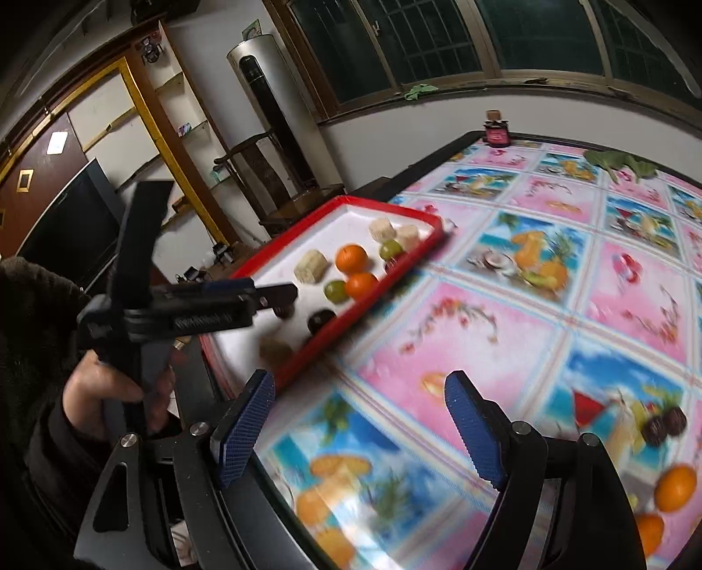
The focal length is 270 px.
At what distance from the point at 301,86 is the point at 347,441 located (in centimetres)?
225.7

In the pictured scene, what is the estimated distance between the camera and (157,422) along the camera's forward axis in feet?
0.490

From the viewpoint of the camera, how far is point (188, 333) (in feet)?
0.437

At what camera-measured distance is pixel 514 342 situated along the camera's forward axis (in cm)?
18.9

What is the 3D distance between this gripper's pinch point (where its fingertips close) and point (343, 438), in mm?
89

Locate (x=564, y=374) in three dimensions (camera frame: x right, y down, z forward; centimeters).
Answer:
(15.2, 5.4, 15.1)

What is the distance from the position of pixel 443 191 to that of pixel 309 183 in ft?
5.278

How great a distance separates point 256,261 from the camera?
38.0 centimetres

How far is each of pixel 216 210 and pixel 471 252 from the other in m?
1.963

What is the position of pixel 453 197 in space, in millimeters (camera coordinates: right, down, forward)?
(148, -162, 381)

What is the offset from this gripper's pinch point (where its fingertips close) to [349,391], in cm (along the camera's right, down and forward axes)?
(-0.8, 3.8, 8.6)

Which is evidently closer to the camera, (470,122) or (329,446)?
(329,446)

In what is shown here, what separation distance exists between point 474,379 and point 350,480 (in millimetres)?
116

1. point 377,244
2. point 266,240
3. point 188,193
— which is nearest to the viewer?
point 377,244

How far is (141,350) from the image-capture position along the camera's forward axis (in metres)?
0.127

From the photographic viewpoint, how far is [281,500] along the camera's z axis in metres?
0.160

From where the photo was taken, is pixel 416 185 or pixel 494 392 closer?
pixel 494 392

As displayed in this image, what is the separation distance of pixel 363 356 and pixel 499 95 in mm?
1395

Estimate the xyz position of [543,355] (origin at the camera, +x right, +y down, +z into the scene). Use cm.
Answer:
(14.3, 4.2, 17.0)

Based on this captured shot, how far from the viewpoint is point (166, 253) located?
1.639 meters

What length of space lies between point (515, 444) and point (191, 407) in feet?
1.062

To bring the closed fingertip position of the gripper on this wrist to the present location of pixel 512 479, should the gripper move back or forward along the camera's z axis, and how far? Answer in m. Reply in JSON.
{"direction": "back", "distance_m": 0.078}

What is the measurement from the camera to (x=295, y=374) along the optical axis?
0.780 feet

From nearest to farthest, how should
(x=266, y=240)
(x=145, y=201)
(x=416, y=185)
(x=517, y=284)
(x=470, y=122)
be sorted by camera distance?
1. (x=145, y=201)
2. (x=517, y=284)
3. (x=416, y=185)
4. (x=470, y=122)
5. (x=266, y=240)

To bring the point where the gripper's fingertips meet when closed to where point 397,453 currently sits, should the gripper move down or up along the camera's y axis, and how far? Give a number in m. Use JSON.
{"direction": "down", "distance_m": 0.068}

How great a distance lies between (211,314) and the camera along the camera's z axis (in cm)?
14.3
